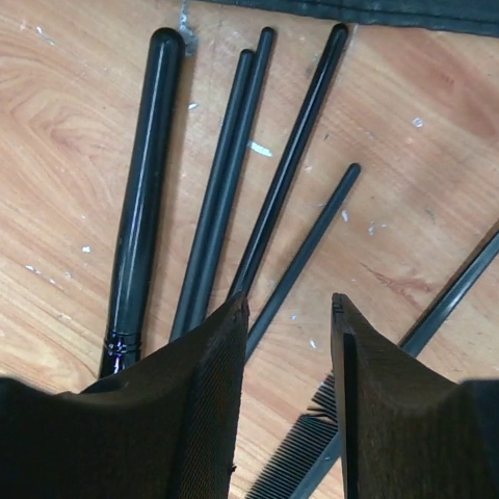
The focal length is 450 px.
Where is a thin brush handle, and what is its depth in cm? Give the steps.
Position in the image: (139, 217)
Edge pixels: (124, 201), (159, 206)
Apparent size = √((159 - 124)² + (206 - 201)²) = 35 px
Actual size ≈ 1.2 cm
Distance from the camera = focal length × actual size / apparent size = 450 × 1.2 / 35 = 15.4 cm
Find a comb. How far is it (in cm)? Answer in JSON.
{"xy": [308, 452], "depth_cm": 19.9}
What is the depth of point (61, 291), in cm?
17.9
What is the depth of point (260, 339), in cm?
18.0
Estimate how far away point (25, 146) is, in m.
0.159
